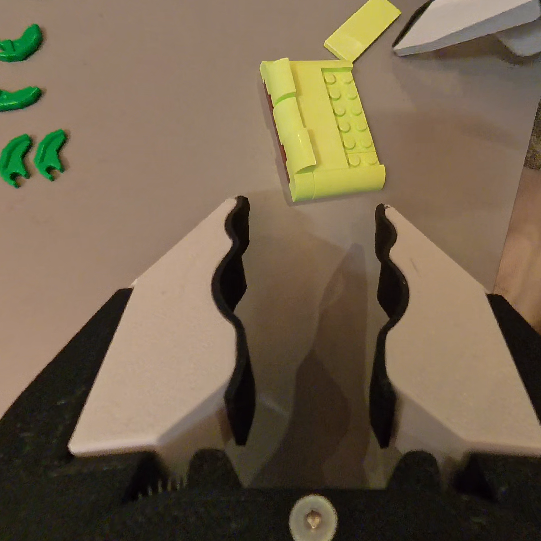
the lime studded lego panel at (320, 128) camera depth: 162 millimeters
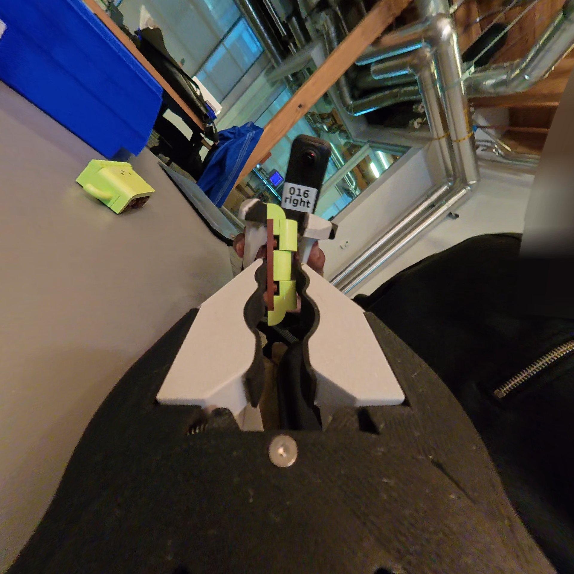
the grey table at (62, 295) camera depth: 137 millimeters
